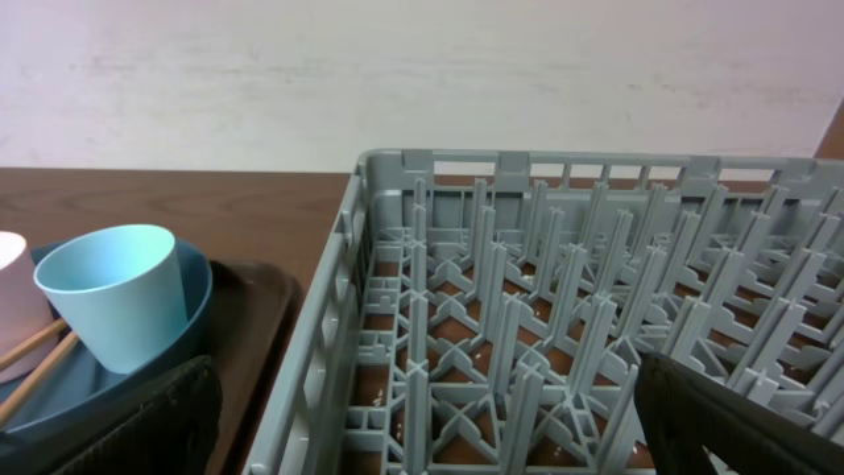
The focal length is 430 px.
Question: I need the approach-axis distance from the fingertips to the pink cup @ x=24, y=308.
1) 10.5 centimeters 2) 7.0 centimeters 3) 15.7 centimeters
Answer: 3

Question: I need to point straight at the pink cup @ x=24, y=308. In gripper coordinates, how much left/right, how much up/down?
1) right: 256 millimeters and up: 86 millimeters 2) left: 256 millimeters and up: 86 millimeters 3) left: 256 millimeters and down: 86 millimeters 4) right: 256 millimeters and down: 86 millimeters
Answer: 3

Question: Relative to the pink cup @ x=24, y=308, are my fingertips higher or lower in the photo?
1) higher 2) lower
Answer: 2

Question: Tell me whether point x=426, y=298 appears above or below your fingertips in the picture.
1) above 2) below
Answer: 1

